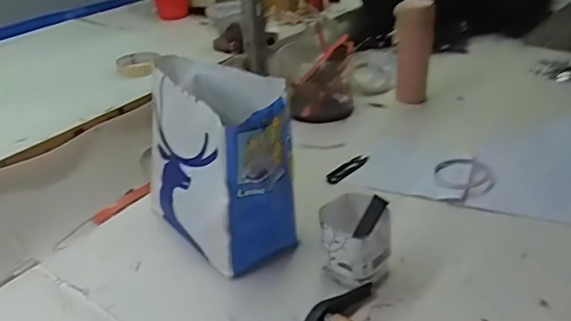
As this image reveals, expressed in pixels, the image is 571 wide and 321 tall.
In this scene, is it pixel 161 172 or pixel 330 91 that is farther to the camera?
pixel 330 91

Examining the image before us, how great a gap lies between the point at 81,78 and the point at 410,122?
62.3 centimetres

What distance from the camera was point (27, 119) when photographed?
0.873 metres

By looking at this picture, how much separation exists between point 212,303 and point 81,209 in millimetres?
318

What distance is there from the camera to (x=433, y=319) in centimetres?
62.9

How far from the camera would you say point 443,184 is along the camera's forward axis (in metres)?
0.835

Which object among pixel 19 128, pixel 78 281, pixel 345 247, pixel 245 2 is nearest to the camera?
pixel 345 247

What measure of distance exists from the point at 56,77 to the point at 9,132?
193 millimetres

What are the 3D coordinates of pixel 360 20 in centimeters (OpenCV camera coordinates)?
(18.0, -33.4, 132.4)

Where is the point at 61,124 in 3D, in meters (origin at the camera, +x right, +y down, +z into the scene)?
(-0.344, -0.055, 0.852)

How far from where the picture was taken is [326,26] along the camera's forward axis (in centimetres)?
130.6

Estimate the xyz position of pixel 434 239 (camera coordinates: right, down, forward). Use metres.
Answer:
(0.182, 0.097, 0.676)

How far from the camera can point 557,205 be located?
87.5cm

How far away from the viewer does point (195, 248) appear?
2.334 feet

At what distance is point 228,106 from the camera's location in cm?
74.6

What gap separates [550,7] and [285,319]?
120.6 cm

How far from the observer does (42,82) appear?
986mm

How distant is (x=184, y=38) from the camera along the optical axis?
1185 millimetres

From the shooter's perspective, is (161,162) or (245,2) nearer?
(161,162)

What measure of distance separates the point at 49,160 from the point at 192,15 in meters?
0.671

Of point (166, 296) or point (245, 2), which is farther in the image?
point (245, 2)

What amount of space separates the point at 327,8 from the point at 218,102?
25.51 inches

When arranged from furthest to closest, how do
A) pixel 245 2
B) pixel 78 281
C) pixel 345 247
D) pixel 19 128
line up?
1. pixel 245 2
2. pixel 19 128
3. pixel 78 281
4. pixel 345 247
